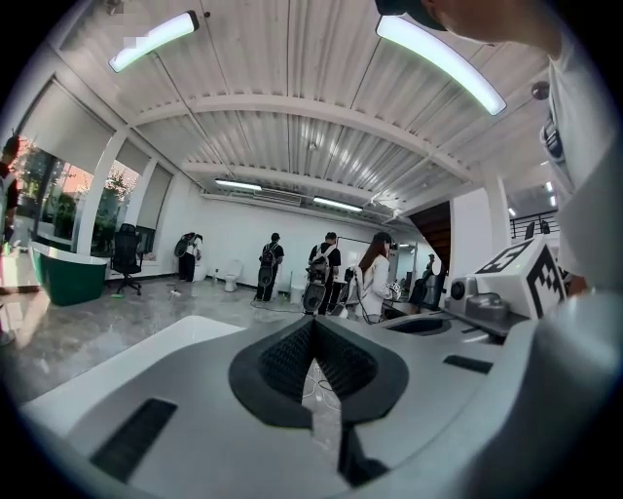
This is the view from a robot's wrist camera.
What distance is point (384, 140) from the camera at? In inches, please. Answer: about 64.5 inches
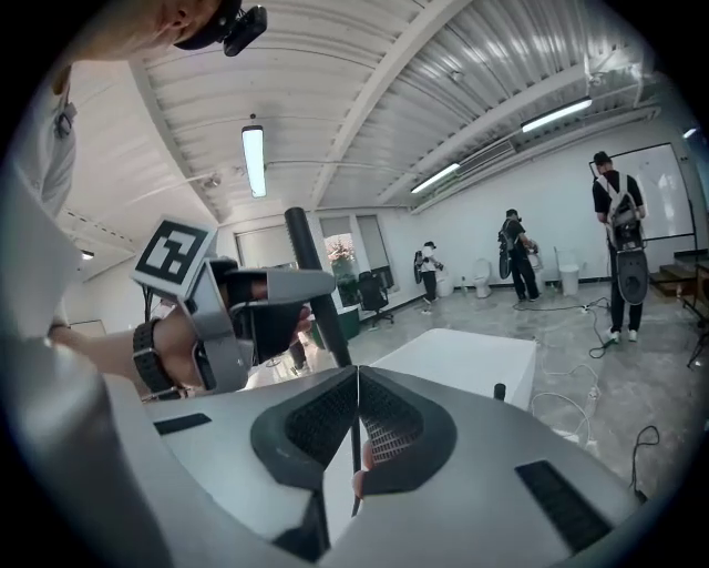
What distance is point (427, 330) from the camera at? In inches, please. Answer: about 101.7 inches
